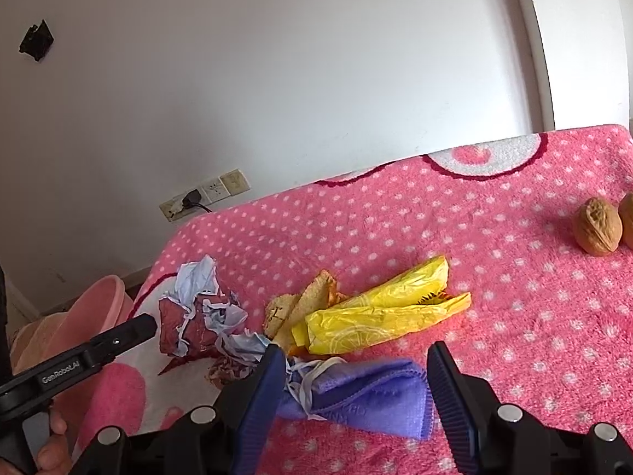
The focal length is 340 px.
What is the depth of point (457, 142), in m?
0.95
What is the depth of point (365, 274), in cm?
23.7
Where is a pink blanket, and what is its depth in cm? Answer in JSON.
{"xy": [629, 340], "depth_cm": 12.7}
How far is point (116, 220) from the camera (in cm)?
124.6
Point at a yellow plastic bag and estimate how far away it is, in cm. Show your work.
Pixel: (411, 303)
Edge pixels: (307, 348), (445, 285)
Apparent size = √((445 − 307)² + (348 − 285)²) = 152 px
Physical size ≈ 8.3 cm
Depth = focal length × physical size ÷ apparent size = 340 × 8.3 ÷ 152 = 18.6 cm
